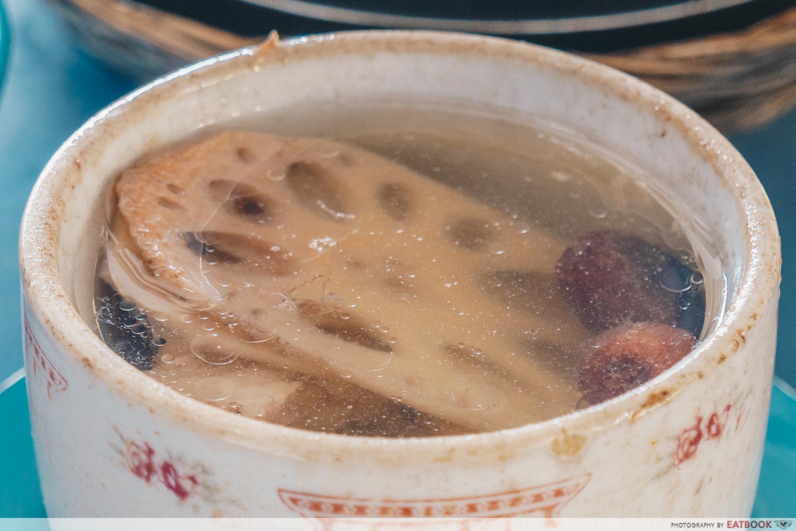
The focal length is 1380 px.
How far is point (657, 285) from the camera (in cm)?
22.4
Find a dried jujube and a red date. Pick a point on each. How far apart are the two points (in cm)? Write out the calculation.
Dried jujube: pixel (624, 282), depth ≈ 22.4 cm
Red date: pixel (630, 357), depth ≈ 20.5 cm
Offset in the image plane ≈ 1.1 cm
Depth offset = 22.4 - 20.5 = 1.9 cm
Distance = √(offset in the image plane² + depth offset²) = √(1.1² + 1.9²) = 2.2 cm
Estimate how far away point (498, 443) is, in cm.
16.8
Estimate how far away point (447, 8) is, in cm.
29.2
